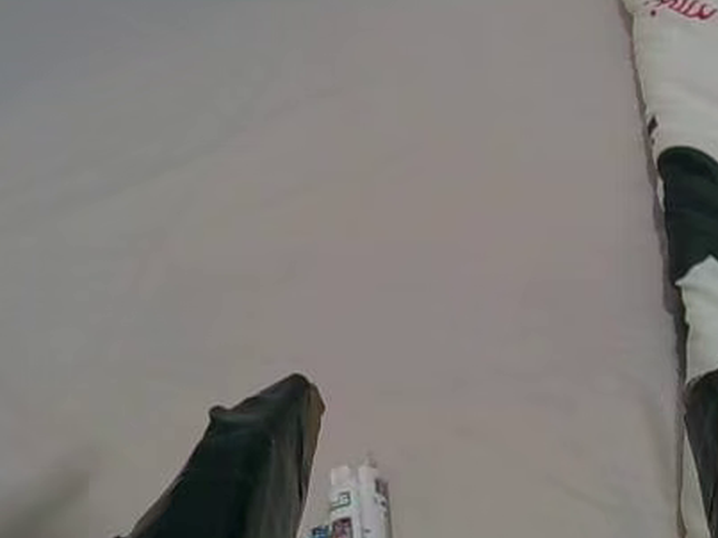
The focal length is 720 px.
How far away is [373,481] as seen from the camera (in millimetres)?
387

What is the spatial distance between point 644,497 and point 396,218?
27.7 centimetres

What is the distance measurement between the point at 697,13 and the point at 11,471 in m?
0.633

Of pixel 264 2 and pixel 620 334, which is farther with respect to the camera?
pixel 264 2

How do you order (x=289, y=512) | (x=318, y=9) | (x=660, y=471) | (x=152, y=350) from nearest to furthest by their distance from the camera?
1. (x=289, y=512)
2. (x=660, y=471)
3. (x=152, y=350)
4. (x=318, y=9)

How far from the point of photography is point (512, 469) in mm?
380

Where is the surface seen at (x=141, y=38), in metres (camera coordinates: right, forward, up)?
(-0.238, 0.846, 0.255)

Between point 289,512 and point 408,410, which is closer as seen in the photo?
point 289,512

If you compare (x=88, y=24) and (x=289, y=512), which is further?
(x=88, y=24)

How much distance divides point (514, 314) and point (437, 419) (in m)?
0.091

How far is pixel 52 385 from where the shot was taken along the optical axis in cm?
49.0

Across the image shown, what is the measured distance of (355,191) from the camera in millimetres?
581

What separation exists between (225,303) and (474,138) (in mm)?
251

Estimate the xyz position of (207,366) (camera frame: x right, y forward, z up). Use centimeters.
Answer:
(-9.7, 47.8, -6.3)

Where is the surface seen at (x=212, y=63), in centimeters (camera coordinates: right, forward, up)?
(-15.1, 79.4, 21.5)

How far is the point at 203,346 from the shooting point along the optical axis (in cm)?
49.1

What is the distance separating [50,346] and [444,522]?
305mm

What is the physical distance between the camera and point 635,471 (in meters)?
0.363

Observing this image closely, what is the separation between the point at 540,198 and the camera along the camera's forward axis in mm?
534

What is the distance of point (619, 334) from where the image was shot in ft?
1.406

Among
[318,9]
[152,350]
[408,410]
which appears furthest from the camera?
[318,9]

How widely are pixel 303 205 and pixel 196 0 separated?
0.430 m

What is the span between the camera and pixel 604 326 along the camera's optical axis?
43.5 centimetres
